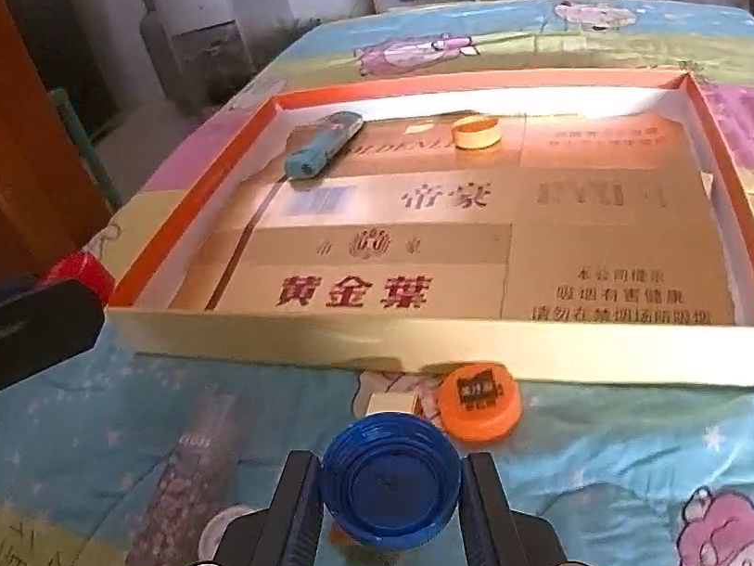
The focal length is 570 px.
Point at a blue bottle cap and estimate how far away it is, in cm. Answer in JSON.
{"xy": [392, 495], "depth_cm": 11.9}
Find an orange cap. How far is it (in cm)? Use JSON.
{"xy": [480, 396], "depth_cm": 20.4}
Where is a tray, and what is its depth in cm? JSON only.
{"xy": [453, 352], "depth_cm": 21.7}
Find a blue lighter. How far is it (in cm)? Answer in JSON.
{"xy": [319, 145], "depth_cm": 36.0}
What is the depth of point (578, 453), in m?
0.188
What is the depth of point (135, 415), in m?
0.248
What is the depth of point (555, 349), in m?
0.201
